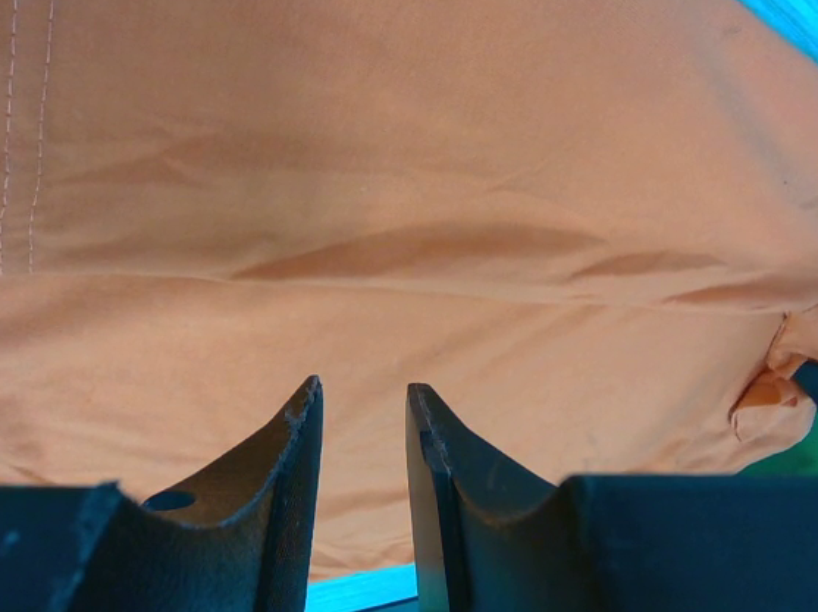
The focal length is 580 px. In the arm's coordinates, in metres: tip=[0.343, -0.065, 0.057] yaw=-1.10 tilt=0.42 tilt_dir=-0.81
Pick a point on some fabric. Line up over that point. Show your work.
Fabric: at (544, 191)
Where the gripper would land: (312, 284)
Offset right in the picture ~ 0.081 m
Offset up in the picture ~ 0.015 m
Picture right, in the arm's axes = (cos(yaw), sin(yaw)) = (cos(-1.10), sin(-1.10)) = (0.454, -0.891)
Picture up, in the arm's axes = (-sin(yaw), cos(yaw)) = (0.891, 0.454)
Move = offset right * picture right + offset up * picture up = 0.081 * (0.454, -0.891) + 0.015 * (0.891, 0.454) = (0.050, -0.065) m
New position = tip + move = (0.343, -0.065) + (0.050, -0.065) = (0.393, -0.130) m
Length of the move = sqrt(0.050**2 + (-0.065)**2) = 0.082 m
Already lined up (within 0.02 m)? 0.082 >= 0.02, so no
